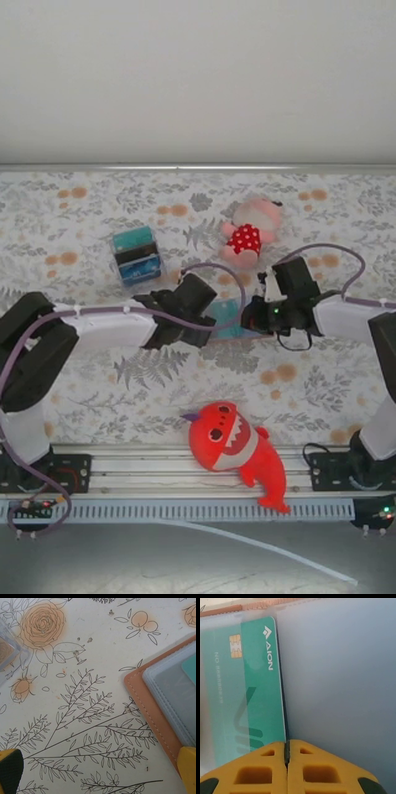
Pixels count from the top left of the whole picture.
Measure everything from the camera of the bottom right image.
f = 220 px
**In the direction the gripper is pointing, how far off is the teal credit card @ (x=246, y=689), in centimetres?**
2.1 centimetres.

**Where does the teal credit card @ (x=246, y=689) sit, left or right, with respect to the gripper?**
Left.

